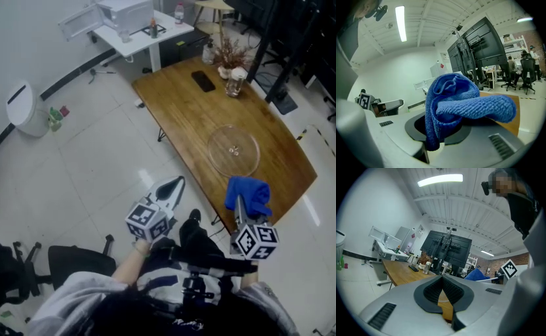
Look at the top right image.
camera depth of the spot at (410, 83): 195.5 centimeters
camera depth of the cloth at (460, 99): 7.1 centimeters
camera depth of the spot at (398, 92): 176.7 centimeters
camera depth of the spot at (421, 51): 207.3 centimeters
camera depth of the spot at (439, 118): 5.9 centimeters
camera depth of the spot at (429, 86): 135.4 centimeters
